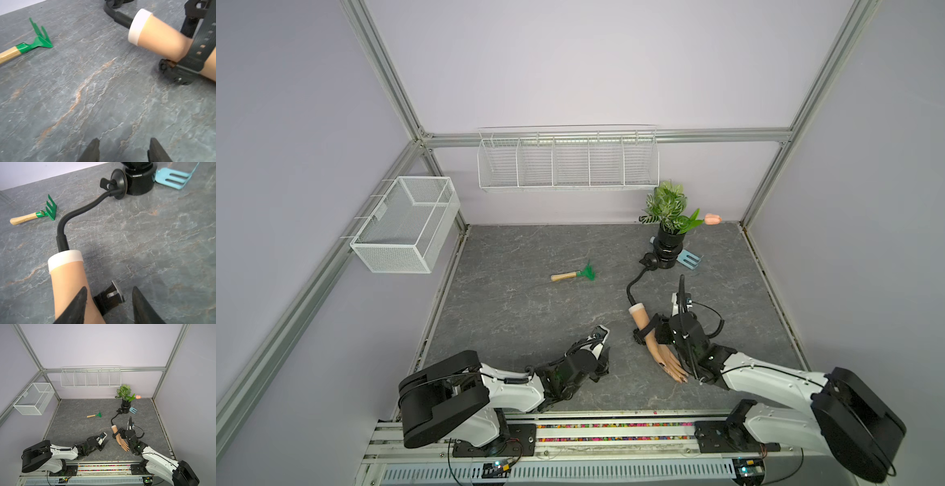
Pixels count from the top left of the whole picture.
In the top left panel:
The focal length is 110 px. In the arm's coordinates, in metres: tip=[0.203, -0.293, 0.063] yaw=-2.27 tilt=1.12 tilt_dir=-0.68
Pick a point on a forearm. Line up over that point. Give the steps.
Forearm: pixel (159, 34)
Spot straight below the gripper: (124, 153)
Offset right in the picture ≈ 0.051 m
Offset up in the picture ≈ 0.118 m
Picture right, in the arm's axes = (cos(yaw), sin(yaw)) = (cos(-2.27), sin(-2.27)) = (-0.644, -0.765)
Picture up, in the arm's axes = (-sin(yaw), cos(yaw)) = (0.765, -0.644)
Move = offset right × picture right + offset up × picture up = 0.051 × (-0.644, -0.765) + 0.118 × (0.765, -0.644) = (0.057, -0.115) m
Target = tip + move = (0.203, -0.293) + (0.057, -0.115) = (0.260, -0.408) m
Distance to move = √(0.057² + (-0.115)²) = 0.128 m
Lined up before the move (within 0.02 m)? 0.128 ≥ 0.02, so no
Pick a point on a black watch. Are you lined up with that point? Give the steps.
Black watch: pixel (176, 72)
Spot straight below the gripper: (124, 153)
Offset right in the picture ≈ 0.073 m
Offset up in the picture ≈ 0.081 m
Picture right, in the arm's axes = (cos(yaw), sin(yaw)) = (cos(-2.27), sin(-2.27)) = (-0.644, -0.765)
Picture up, in the arm's axes = (-sin(yaw), cos(yaw)) = (0.765, -0.644)
Move = offset right × picture right + offset up × picture up = 0.073 × (-0.644, -0.765) + 0.081 × (0.765, -0.644) = (0.015, -0.108) m
Target = tip + move = (0.203, -0.293) + (0.015, -0.108) = (0.218, -0.401) m
Distance to move = √(0.015² + (-0.108)²) = 0.109 m
Lined up (within 0.02 m)? 0.109 ≥ 0.02, so no
